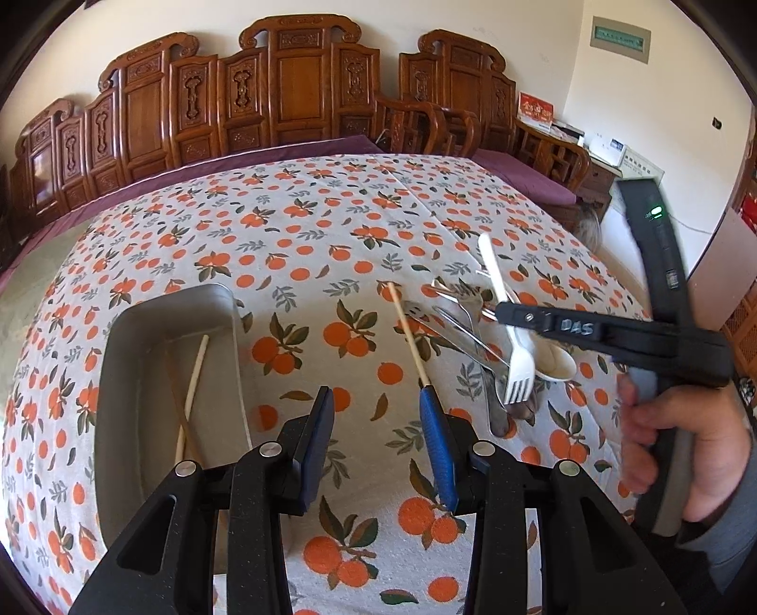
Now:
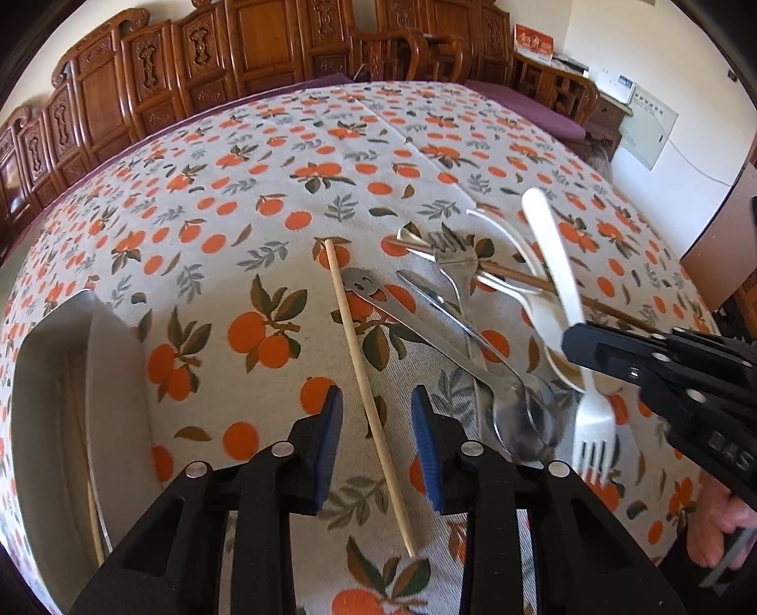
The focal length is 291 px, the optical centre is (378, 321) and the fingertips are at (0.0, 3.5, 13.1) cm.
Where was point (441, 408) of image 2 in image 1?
[464, 384]
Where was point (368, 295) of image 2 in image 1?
[418, 318]
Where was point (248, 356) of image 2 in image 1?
[340, 349]
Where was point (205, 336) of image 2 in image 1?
[304, 334]
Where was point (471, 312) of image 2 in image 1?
[479, 331]
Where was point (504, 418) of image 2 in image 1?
[501, 390]
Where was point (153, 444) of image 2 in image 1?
[259, 404]
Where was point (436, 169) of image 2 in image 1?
[454, 239]
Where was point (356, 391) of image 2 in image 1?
[413, 371]
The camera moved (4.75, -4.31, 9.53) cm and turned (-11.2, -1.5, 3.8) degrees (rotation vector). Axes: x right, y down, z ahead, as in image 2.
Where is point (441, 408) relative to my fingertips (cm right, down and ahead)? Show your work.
Same point in image 1: (464, 384)
Lens distortion: small
Without the rotation = (464, 384) rotated by (11.2, 1.5, -3.8) degrees = (473, 320)
Disparity in y = 320 - 408 = -88 px
Pixels from centre = 320 - 321 = -1 px
Depth = (focal length * move down - pixels from centre * move ahead) / disparity = (291 * (-4.31) - (-1) * 9.53) / (-88) = (-1254.21 - (-9.53)) / (-88) = -1244.68 / (-88) = 14.1 cm
Right of the camera ~ 3.2 cm
Down from the camera ~ 4.4 cm
From the fingertips = (right, down, depth) - fingertips = (3.2, 4.4, 14.1) - (0.0, 3.5, 13.1) = (3.2, 0.9, 1.0) cm
If I closed now, would that point be between the fingertips? maybe
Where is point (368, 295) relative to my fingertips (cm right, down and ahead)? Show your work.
Same point in image 1: (418, 318)
Lens distortion: small
Without the rotation = (418, 318) rotated by (11.2, 1.5, -3.8) degrees = (425, 257)
Disparity in x = 425 - 368 = 57 px
Pixels from centre = 425 - 378 = 47 px
Depth = (focal length * move right - pixels from centre * move ahead) / disparity = (291 * 4.75 - 47 * 9.53) / 57 = (1382.25 - 447.91) / 57 = 934.34 / 57 = 16.4 cm
Right of the camera = (x - centre x) * depth / focal length = (368 - 378) * 16.4 / 291 = -0.6 cm
Down from the camera = (y - centre y) * depth / focal length = (295 - 321) * 16.4 / 291 = -1.5 cm
From the fingertips = (right, down, depth) - fingertips = (-0.6, -1.5, 16.4) - (0.0, 3.5, 13.1) = (-0.6, -5.0, 3.3) cm
If I closed now, would that point be between the fingertips? no
